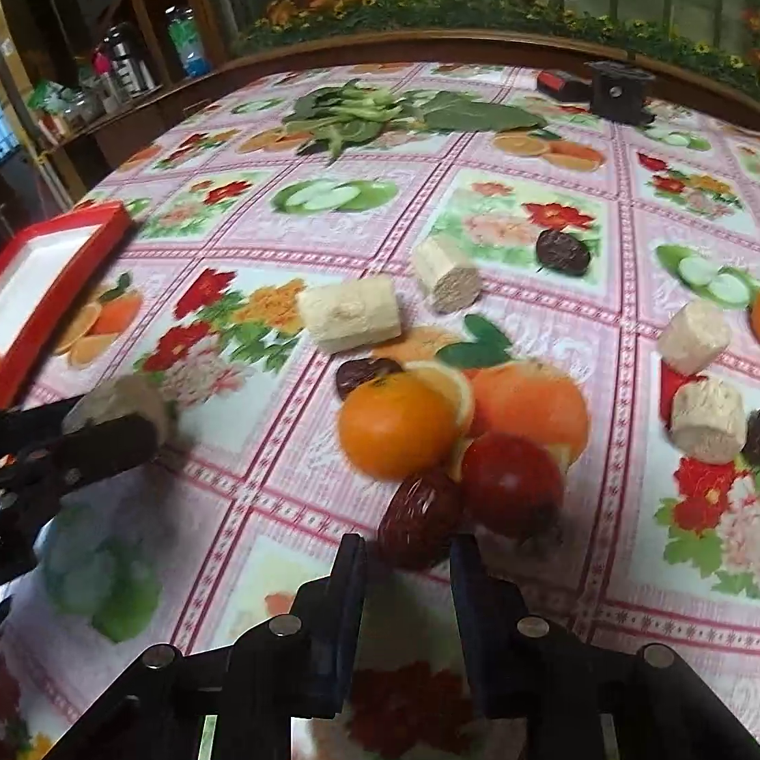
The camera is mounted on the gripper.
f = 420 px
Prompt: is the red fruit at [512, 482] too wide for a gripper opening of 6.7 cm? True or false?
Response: false

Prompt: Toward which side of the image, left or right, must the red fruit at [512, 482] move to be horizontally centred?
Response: left

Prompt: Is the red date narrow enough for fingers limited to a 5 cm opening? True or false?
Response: true

